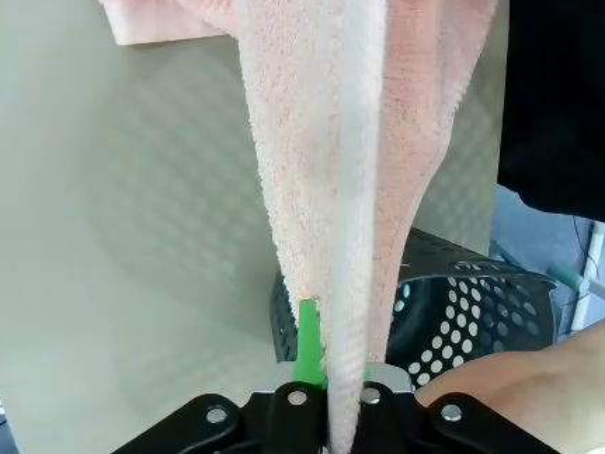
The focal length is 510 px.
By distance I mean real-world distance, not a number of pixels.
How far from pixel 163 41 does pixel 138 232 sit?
18.7 cm

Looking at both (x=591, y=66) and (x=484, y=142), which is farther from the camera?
(x=484, y=142)

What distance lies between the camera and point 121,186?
469mm

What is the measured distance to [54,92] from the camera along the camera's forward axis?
1.393ft

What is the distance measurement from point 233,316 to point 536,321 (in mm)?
310

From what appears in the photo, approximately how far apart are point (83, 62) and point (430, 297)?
1.474ft

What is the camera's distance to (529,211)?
1.730 metres

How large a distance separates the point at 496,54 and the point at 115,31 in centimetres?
40.4

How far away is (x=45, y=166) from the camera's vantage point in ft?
1.456

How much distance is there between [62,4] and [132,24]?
8.0 cm

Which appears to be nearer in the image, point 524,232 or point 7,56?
point 7,56

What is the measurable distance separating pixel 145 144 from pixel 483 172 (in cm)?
37.6

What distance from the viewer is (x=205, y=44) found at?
1.468 ft

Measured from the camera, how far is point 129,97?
445 mm

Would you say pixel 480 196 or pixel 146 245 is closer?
pixel 146 245

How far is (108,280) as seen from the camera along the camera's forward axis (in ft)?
1.621

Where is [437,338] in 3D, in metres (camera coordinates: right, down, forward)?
(0.155, 0.129, 0.565)

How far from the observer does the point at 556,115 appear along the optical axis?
482 millimetres

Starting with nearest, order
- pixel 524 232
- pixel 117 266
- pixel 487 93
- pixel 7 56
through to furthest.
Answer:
pixel 7 56 < pixel 117 266 < pixel 487 93 < pixel 524 232

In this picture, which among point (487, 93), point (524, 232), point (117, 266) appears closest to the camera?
point (117, 266)

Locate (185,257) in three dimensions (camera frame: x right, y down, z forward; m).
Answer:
(-0.119, 0.032, 0.508)

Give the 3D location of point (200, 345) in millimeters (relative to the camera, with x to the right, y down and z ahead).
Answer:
(-113, 130, 543)

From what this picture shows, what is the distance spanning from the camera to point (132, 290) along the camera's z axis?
50.4 cm
